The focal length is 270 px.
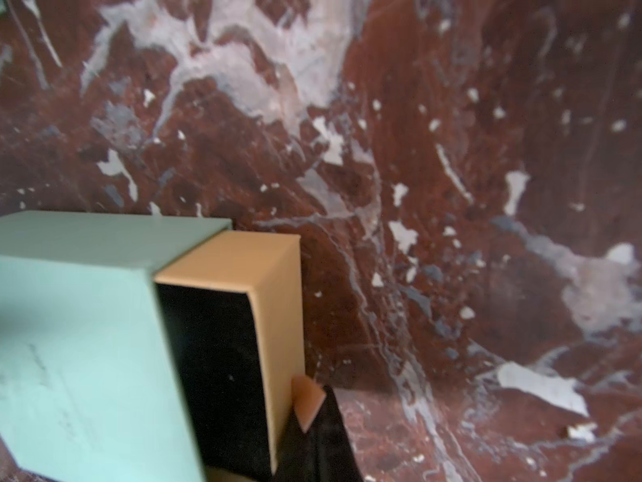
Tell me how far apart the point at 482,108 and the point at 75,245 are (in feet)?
0.358

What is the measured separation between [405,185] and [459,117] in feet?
0.062

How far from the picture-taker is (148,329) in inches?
2.48

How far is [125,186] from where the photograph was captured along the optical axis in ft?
0.309

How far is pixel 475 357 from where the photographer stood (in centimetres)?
8.6

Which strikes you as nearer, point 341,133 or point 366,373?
point 341,133

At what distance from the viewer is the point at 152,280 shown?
0.196 ft

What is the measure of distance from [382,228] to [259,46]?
5.6 centimetres

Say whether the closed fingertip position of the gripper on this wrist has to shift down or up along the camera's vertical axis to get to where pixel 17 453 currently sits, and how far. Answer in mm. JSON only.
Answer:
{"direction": "down", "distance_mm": 27}

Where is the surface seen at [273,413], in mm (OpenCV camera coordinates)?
(-12, 41, 69)

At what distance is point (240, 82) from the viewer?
74 mm

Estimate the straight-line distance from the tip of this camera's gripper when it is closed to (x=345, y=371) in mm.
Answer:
13

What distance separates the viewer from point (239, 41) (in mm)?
71

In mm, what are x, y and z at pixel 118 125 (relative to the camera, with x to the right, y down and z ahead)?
(-66, -35, 87)

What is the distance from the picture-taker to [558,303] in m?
0.075

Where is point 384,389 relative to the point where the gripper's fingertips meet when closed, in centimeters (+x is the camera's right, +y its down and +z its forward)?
(2.5, -0.2, 0.3)

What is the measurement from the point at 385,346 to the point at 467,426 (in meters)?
0.040

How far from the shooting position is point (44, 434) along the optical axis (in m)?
0.093

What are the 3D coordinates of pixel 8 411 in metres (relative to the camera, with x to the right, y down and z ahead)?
(-0.112, 0.057, 0.094)

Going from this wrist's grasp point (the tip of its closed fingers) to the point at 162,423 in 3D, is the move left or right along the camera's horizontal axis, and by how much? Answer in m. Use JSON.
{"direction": "left", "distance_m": 0.043}

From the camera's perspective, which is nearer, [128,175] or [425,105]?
[425,105]

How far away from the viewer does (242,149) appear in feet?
0.264

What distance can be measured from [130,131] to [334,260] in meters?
0.077

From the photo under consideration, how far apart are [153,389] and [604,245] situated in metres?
0.120

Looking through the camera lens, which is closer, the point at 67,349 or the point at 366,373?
the point at 67,349
